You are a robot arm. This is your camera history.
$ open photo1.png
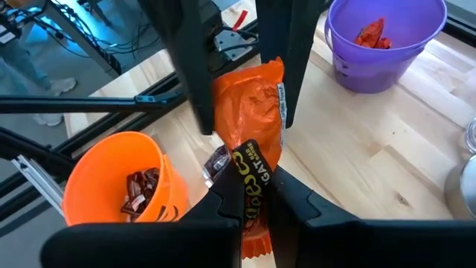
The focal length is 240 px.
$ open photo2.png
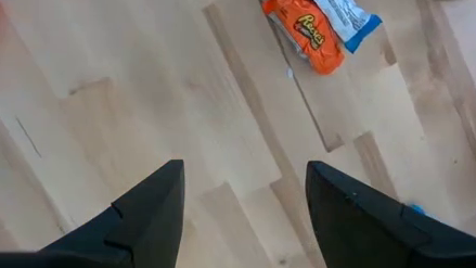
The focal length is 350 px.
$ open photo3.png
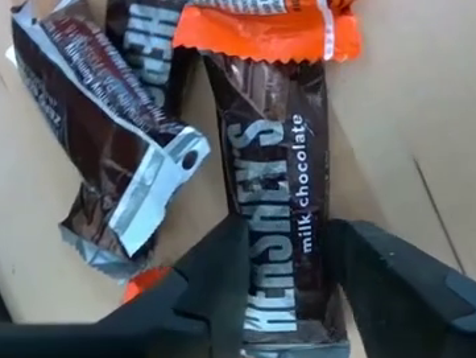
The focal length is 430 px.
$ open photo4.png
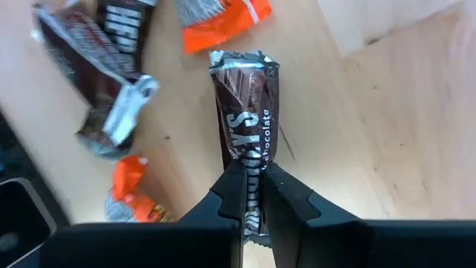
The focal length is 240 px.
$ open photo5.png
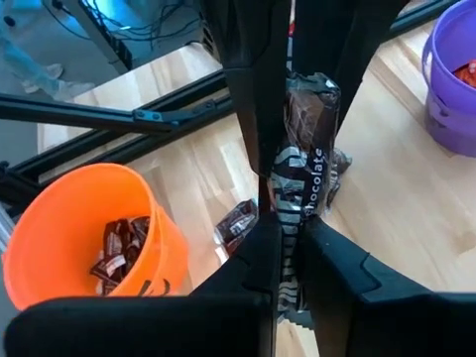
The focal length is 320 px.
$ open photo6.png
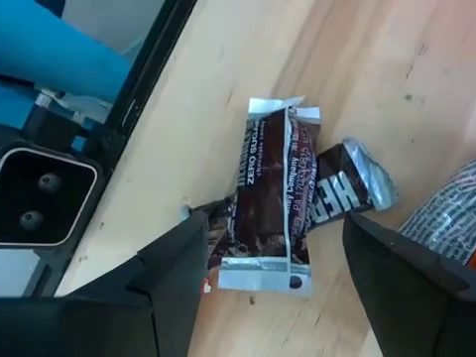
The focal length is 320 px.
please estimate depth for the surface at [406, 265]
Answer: roughly 6.9 cm
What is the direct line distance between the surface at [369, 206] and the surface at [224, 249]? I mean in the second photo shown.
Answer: roughly 25.6 cm
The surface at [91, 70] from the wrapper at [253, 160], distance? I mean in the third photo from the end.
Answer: roughly 7.7 cm
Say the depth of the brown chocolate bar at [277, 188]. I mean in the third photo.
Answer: roughly 9.4 cm
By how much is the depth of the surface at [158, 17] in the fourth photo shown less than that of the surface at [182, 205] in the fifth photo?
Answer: 31.3 cm
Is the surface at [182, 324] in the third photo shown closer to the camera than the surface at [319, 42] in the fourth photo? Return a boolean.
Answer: true
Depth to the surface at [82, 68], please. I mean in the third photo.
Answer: roughly 10.2 cm
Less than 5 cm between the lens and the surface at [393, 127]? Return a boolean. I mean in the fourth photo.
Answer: false
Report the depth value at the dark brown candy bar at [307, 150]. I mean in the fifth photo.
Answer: roughly 9.4 cm
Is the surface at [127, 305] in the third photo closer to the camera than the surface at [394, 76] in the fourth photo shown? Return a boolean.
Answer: true
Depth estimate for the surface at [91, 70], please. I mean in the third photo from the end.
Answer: roughly 10.0 cm
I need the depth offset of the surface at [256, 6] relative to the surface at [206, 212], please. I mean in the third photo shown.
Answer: roughly -3.7 cm
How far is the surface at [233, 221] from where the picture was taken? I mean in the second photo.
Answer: roughly 30.9 cm
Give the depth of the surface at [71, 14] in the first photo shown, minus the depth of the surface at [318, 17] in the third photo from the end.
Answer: 118.8 cm
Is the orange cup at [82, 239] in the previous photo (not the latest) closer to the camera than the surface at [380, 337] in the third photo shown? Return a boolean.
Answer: false
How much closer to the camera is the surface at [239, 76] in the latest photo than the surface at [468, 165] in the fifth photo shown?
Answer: 18.8 cm
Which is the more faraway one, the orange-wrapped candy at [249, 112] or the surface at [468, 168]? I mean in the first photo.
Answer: the surface at [468, 168]
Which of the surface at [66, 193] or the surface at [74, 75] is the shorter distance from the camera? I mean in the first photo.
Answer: the surface at [66, 193]
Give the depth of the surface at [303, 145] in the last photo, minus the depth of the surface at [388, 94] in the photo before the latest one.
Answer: -29.5 cm
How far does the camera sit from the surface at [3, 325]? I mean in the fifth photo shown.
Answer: roughly 136.9 cm
